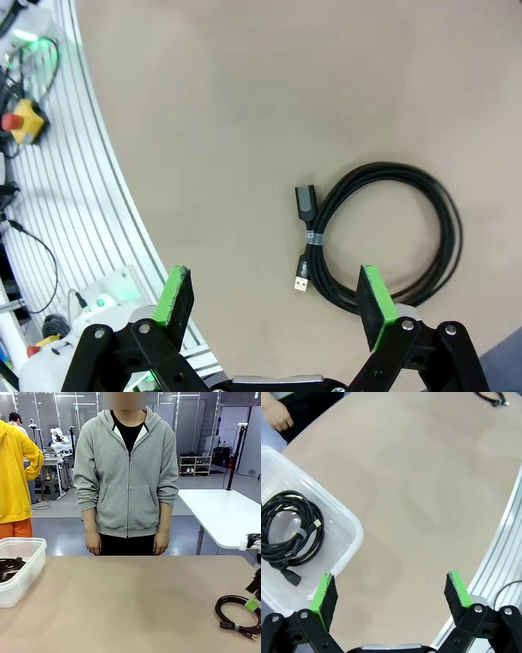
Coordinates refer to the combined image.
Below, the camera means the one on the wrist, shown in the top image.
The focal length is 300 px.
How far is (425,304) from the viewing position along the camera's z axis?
0.848ft

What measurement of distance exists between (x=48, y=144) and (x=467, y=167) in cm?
74.4

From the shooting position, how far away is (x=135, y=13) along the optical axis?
1.042 feet

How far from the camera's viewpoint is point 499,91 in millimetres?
236

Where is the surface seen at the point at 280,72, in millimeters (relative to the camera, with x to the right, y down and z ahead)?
(20, -135, 283)

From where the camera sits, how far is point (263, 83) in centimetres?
28.6

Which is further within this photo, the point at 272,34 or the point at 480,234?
the point at 272,34

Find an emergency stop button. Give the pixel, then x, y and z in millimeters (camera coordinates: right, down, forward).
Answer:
(20, 118), at (-514, -181, 459)

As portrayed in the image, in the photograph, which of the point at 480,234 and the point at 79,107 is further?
the point at 79,107

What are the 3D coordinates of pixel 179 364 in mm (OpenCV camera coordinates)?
(-26, 50, 80)

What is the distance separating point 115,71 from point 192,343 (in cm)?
44.4

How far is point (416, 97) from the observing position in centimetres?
25.7

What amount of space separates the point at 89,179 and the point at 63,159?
9.4 cm

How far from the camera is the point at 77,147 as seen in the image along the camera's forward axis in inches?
19.97

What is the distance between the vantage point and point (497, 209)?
0.792 feet

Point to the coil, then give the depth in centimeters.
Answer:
[315,239], 25.7 centimeters

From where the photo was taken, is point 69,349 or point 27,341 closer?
point 69,349

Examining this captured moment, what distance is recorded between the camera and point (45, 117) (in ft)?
1.701

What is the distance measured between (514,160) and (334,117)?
0.706ft
